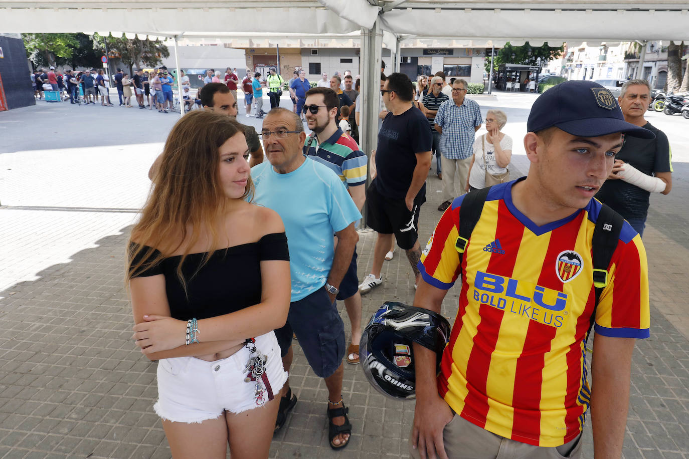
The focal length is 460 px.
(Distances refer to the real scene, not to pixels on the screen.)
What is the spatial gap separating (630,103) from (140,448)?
13.9ft

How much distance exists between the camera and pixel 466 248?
154 cm

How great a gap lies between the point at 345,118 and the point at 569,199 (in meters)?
8.67

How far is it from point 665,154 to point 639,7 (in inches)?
116

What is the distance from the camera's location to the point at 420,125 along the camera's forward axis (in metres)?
4.27

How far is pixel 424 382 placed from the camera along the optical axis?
1.56 meters

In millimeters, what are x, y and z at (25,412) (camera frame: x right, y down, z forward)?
(-2179, 1248, 3115)

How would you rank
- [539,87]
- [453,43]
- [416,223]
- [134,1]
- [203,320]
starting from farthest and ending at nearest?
[539,87] → [453,43] → [134,1] → [416,223] → [203,320]

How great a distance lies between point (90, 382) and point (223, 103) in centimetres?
245

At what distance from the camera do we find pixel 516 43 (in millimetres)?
7535

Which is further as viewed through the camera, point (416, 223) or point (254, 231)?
point (416, 223)

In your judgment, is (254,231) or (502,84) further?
(502,84)

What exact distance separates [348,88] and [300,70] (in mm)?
8097

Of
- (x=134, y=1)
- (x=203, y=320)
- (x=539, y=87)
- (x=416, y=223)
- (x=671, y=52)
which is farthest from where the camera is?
(x=539, y=87)

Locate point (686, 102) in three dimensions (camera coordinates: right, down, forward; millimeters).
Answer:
(16903, -6253, 22531)

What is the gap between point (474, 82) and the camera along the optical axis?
44.2m

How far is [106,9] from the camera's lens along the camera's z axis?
5551 mm

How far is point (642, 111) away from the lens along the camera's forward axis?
3521 mm

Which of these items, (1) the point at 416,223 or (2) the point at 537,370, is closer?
(2) the point at 537,370

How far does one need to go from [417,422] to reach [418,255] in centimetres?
308

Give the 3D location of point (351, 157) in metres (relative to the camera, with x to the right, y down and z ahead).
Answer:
(0.05, -0.57, 3.62)

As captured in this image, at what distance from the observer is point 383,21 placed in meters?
5.62

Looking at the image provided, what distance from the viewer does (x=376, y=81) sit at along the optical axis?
5.96 m
